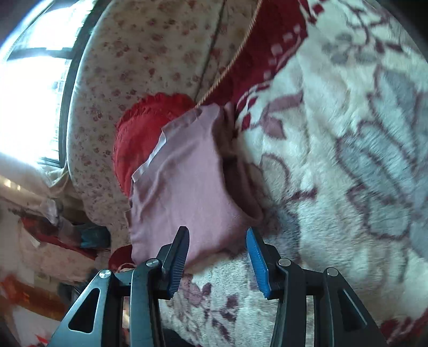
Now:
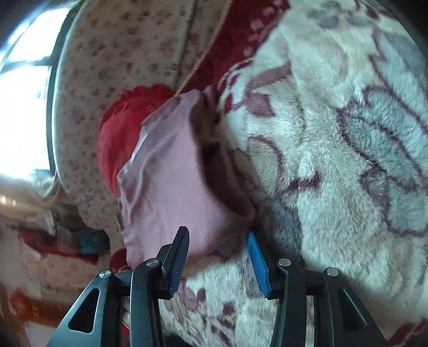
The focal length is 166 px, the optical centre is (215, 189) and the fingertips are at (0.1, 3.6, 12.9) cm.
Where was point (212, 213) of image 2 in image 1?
[228, 214]
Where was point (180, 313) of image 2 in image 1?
[181, 309]
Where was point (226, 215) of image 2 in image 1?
[240, 217]
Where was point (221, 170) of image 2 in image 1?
[237, 179]
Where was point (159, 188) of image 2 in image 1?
[174, 191]
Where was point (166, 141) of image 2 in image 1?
[185, 149]
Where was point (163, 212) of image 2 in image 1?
[176, 213]
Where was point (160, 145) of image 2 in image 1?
[179, 151]
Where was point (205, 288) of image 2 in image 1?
[211, 283]
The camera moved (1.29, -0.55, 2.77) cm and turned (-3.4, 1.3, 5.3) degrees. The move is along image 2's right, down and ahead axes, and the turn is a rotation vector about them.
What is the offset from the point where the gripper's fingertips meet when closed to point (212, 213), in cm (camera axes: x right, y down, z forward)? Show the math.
Match in image 1: (228, 214)
Lens distortion: small
Without the rotation = (228, 214) rotated by (3.4, -1.3, -5.3) degrees = (226, 203)
Shift in x = 226 − 212 = 14 px
Pixels from centre = 226 − 215 = 11 px
Depth = (focal length × move right − pixels from centre × move ahead) / shift = (166 × 1.29 − 11 × 2.77) / 14 = (214.14 − 30.47) / 14 = 183.67 / 14 = 13.1 cm
Right of the camera = (x − centre x) × depth / focal length = (212 − 215) × 13.1 / 166 = -0.2 cm
Down from the camera = (y − centre y) × depth / focal length = (213 − 189) × 13.1 / 166 = 1.9 cm
From the fingertips = (right, down, depth) − fingertips = (-0.2, 1.9, 13.1) − (0.1, 3.6, 12.9) = (-0.3, -1.7, 0.2) cm
Would closing now pinch that exact spot? maybe
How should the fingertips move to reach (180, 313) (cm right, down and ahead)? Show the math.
Match in image 1: (181, 309)
Lens distortion: too large to triangulate
Estimated depth ≈ 21.5 cm
Right of the camera ≈ -5.9 cm
Down from the camera ≈ 21.0 cm
From the fingertips = (right, down, depth) − fingertips = (-5.9, 21.0, 21.5) − (0.1, 3.6, 12.9) = (-6.0, 17.4, 8.6) cm
Would closing now pinch that exact spot? no
